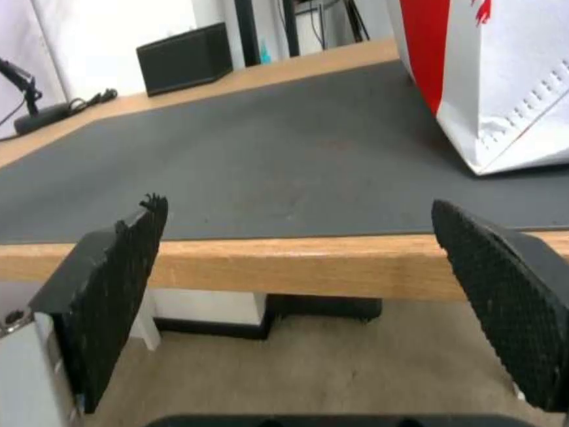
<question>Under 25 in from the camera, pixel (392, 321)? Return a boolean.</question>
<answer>false</answer>
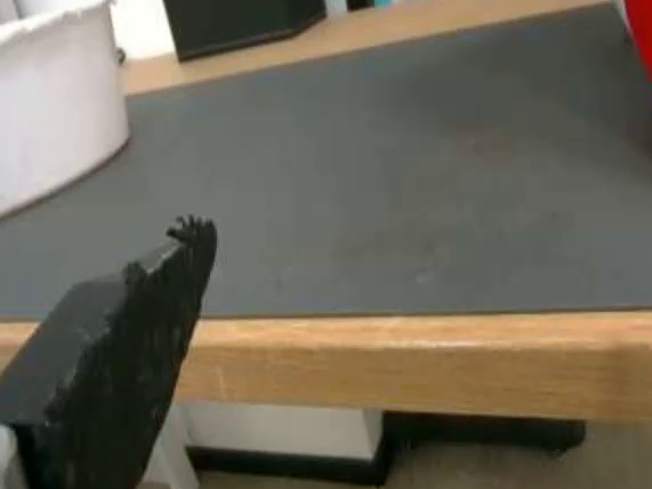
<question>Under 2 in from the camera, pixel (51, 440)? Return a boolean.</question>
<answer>false</answer>
